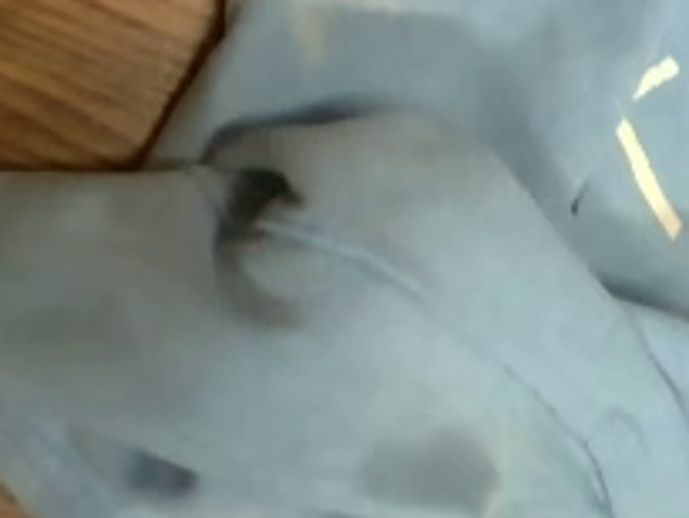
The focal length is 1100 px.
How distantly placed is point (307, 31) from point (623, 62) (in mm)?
63

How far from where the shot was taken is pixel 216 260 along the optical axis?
212mm

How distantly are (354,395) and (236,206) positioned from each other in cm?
4.4

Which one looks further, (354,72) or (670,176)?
(670,176)

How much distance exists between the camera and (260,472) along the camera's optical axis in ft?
0.725

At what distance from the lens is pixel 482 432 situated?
229mm

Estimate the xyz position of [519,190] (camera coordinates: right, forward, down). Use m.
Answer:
(0.032, 0.220, -0.013)

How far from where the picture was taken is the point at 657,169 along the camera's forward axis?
0.237 m

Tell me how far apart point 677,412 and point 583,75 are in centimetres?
7.3

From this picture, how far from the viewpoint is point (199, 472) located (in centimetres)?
22.2

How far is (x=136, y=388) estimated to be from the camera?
0.212 metres

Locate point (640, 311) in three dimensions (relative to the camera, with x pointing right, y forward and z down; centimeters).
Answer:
(6.1, 24.2, 1.2)

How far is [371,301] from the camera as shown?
21.6 cm

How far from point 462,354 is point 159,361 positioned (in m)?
0.060

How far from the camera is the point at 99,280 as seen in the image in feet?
0.681

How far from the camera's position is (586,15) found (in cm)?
22.6

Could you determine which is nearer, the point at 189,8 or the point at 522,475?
the point at 189,8

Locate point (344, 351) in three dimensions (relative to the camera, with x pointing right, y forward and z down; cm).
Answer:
(-0.1, 21.7, 1.8)

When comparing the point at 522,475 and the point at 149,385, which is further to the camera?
the point at 522,475

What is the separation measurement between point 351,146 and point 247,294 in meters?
0.034

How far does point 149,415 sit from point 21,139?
0.195ft
